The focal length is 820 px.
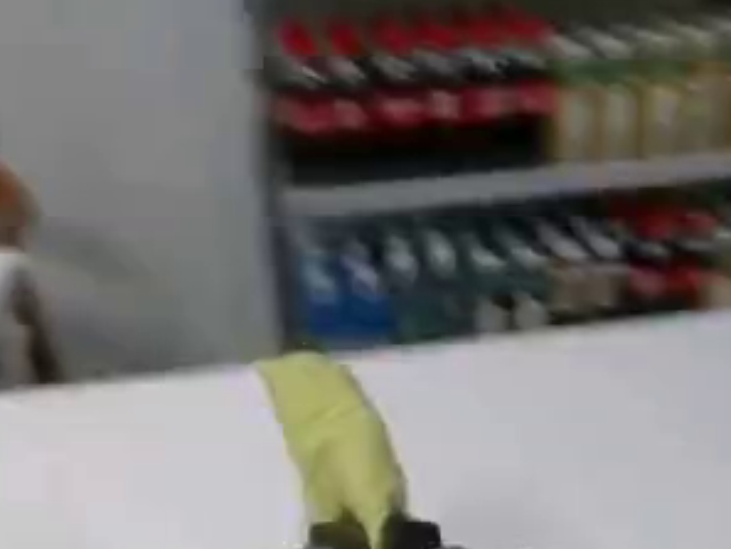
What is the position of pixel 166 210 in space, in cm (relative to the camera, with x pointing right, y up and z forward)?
(-47.2, 14.9, 191.1)

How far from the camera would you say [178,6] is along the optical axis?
175.2cm

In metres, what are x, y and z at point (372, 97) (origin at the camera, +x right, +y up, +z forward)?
(0.009, 0.281, 1.326)

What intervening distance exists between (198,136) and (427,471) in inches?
58.11

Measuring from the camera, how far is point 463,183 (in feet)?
4.417

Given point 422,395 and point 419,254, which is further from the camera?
point 419,254

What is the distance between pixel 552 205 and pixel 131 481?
1.257 metres

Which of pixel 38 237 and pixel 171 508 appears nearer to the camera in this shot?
pixel 171 508

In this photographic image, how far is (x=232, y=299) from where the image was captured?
6.587 feet

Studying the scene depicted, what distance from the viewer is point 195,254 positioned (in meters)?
1.955

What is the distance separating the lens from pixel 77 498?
49.7cm

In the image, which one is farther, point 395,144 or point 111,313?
point 111,313

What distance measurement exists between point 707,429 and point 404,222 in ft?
3.544

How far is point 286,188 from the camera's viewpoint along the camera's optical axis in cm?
137.4

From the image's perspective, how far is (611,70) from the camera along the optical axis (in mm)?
1366

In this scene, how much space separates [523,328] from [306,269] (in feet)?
1.325

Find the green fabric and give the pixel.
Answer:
(328, 436)

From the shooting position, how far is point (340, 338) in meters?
1.441
